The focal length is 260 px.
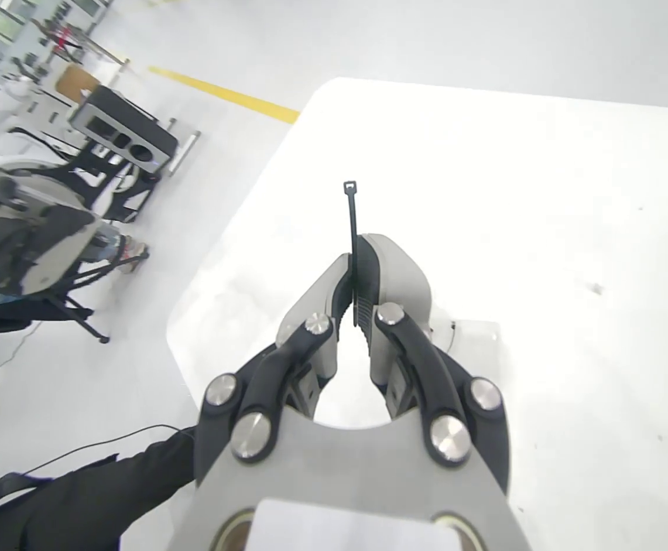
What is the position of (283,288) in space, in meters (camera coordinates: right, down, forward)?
(-0.073, 0.017, 0.399)

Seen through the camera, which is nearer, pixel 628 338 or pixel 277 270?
pixel 628 338

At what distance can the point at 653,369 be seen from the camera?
180 millimetres

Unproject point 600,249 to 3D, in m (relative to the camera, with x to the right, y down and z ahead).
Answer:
(0.233, -0.023, 0.209)

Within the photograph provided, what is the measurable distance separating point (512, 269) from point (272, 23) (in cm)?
301.7

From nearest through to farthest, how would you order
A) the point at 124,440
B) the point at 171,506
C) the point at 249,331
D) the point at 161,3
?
the point at 249,331 < the point at 171,506 < the point at 124,440 < the point at 161,3

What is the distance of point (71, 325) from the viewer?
2.543 metres

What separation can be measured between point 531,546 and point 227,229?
554 mm

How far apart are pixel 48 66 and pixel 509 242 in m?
3.165

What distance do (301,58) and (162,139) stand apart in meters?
2.093

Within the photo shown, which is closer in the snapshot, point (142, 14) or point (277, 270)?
point (277, 270)

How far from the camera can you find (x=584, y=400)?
198 mm

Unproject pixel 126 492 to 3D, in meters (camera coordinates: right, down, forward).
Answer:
(-0.522, 0.544, 0.765)

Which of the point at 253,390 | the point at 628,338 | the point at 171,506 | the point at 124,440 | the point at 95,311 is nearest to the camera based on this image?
the point at 253,390

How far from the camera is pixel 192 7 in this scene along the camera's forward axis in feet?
10.882

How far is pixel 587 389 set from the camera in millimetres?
198

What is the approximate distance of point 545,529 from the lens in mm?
197

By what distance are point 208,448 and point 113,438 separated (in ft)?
7.394

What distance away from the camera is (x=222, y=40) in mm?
2596

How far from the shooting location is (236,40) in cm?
242.7

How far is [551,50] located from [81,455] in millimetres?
3268

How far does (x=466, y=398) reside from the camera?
0.070m

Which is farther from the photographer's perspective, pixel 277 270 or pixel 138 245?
pixel 138 245
